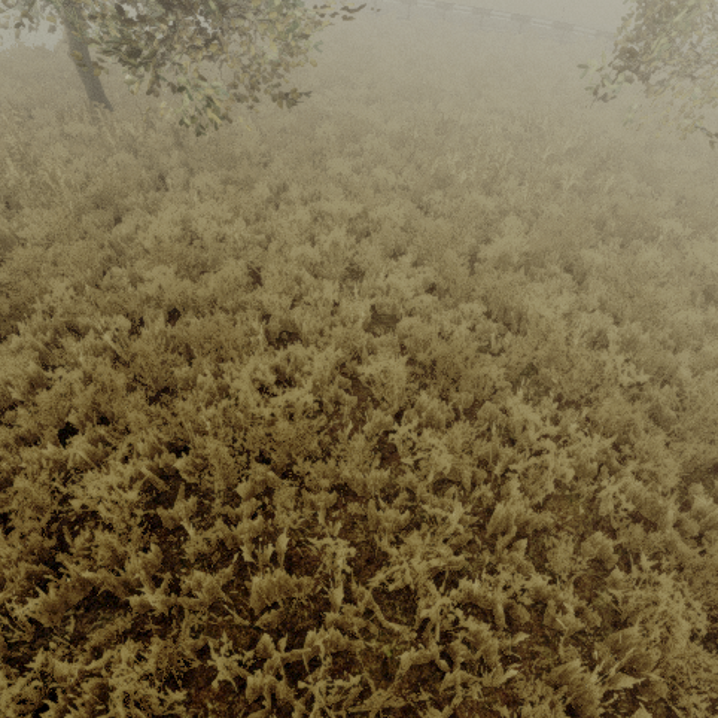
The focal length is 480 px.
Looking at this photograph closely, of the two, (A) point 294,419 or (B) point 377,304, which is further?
(B) point 377,304

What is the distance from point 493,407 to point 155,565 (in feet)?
11.5

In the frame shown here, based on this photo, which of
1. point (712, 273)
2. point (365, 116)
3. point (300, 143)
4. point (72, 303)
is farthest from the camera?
point (365, 116)

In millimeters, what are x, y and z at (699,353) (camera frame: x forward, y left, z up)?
(5548, -4112, 60)

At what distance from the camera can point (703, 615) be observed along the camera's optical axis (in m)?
3.31

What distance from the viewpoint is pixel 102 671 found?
121 inches

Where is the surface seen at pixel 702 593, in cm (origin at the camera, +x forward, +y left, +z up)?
(357, -271, -185)

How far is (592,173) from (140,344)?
30.6 feet

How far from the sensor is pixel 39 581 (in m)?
3.88

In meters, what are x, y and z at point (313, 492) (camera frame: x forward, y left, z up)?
(4.36, 0.41, -1.22)

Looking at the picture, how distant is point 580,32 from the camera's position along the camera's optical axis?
70.7ft

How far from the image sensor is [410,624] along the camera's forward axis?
363 cm

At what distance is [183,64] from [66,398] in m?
5.72

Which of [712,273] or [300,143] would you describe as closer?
[712,273]

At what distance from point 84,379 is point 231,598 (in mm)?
3105

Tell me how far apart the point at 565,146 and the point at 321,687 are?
437 inches

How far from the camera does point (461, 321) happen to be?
6.42 meters

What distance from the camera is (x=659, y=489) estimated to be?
4.14 metres

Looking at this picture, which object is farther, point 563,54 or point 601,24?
point 601,24

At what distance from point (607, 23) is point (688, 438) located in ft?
105

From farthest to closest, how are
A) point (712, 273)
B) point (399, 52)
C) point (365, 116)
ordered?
point (399, 52) → point (365, 116) → point (712, 273)

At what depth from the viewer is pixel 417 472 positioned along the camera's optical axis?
4505 millimetres

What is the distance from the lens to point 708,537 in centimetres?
397
